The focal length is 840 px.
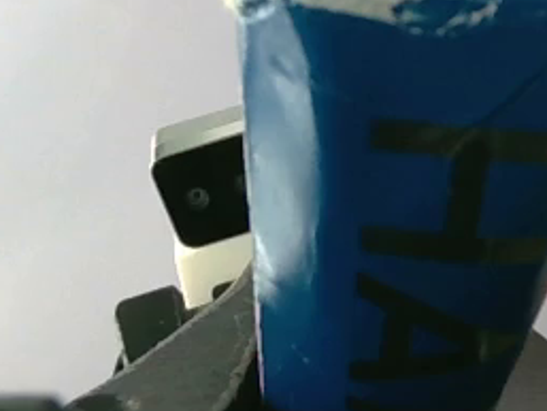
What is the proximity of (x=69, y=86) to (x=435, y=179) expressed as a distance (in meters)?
0.830

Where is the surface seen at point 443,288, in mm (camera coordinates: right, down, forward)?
(13, 6, 64)

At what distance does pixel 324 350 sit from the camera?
72 mm

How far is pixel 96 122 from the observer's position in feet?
2.783

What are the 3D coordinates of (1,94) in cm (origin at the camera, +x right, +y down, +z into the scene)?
(-26.9, -11.2, 85.9)

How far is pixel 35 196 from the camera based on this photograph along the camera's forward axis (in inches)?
33.98

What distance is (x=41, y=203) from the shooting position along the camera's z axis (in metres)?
0.863

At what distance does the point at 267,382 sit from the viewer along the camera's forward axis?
83 millimetres

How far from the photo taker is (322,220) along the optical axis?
61mm

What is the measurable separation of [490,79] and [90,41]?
0.831 m

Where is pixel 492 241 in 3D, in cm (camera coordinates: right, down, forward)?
(1.6, 0.3, 6.0)

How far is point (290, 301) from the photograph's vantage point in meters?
0.070

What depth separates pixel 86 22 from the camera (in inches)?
33.12

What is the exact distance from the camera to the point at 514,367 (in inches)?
2.91
